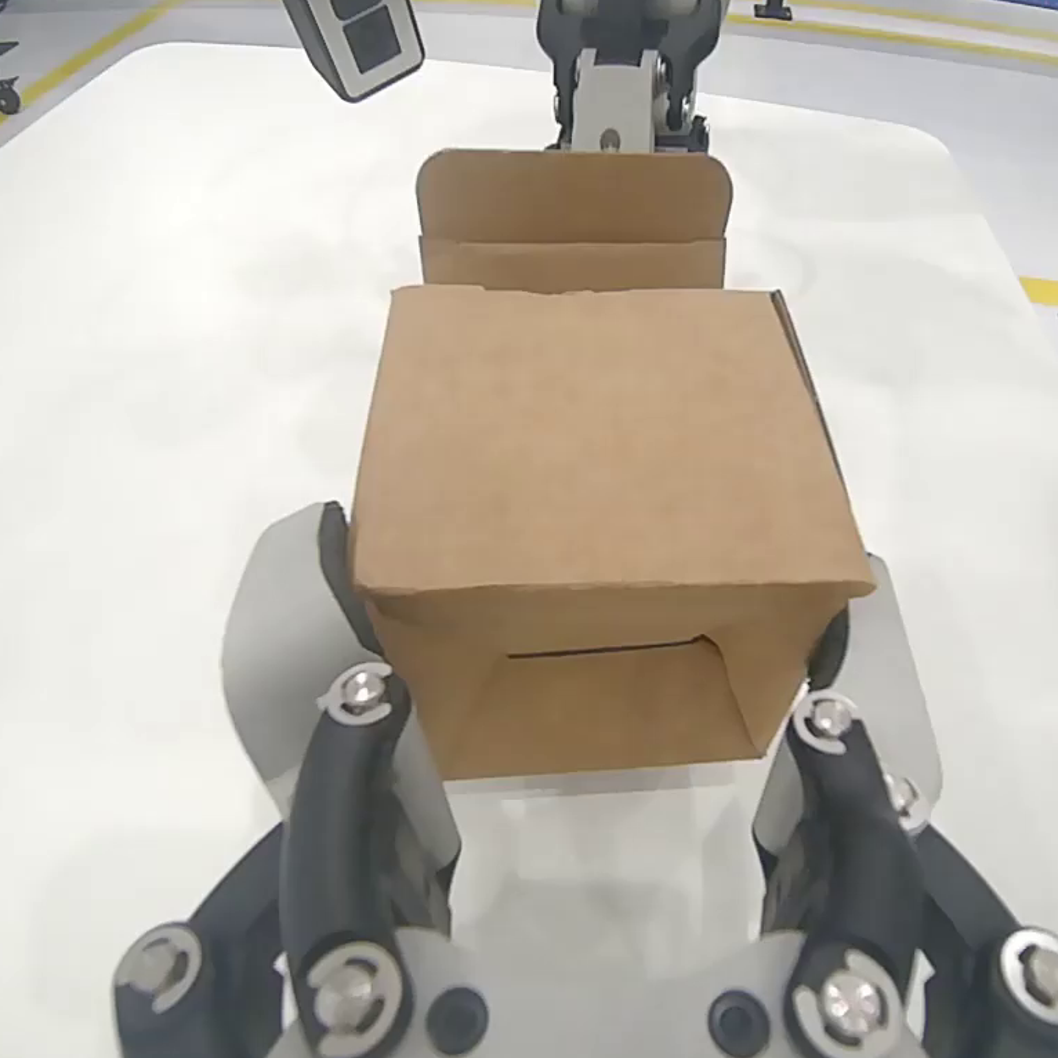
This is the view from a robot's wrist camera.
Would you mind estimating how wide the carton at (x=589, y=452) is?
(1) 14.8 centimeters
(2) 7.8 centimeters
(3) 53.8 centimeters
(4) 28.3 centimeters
2
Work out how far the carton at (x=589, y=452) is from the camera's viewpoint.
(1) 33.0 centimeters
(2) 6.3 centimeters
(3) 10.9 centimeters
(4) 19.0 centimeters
3
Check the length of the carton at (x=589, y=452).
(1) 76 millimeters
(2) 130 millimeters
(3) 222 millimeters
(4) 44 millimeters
2
